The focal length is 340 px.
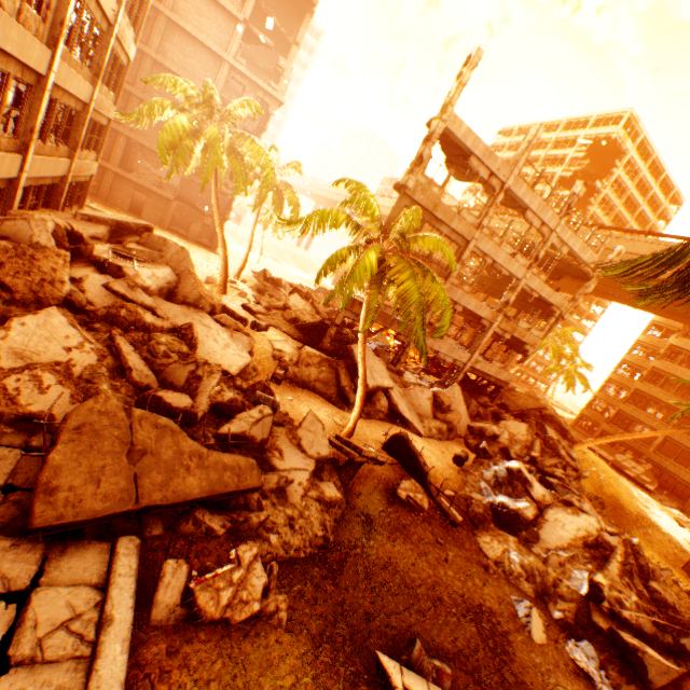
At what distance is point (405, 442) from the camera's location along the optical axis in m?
12.6

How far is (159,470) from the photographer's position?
19.9 feet

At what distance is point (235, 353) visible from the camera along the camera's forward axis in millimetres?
13398

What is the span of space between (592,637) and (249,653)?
943 cm

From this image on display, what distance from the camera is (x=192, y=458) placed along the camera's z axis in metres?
6.63

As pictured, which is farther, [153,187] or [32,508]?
[153,187]

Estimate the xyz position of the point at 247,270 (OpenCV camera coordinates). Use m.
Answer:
(-10.33, -7.93, 36.53)

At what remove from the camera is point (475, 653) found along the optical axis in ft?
25.1

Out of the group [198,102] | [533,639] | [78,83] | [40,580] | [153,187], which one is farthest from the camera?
[153,187]

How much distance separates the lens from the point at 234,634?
5.20 m

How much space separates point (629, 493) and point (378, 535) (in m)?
30.4

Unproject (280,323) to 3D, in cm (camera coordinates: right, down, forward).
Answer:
(-381, -125, 2052)

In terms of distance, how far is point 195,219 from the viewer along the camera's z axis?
42.0 meters

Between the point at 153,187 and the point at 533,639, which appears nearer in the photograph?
the point at 533,639

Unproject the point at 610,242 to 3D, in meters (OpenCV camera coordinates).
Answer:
(23.57, -9.13, 30.59)

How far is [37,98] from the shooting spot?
9977 mm

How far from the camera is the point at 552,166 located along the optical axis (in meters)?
59.9

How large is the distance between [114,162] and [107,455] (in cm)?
3300

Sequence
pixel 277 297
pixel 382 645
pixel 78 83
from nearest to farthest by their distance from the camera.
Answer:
pixel 382 645, pixel 78 83, pixel 277 297

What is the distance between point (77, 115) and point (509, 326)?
79.5 feet

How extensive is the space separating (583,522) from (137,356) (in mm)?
15704

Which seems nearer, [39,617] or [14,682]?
[14,682]

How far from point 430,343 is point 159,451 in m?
16.5
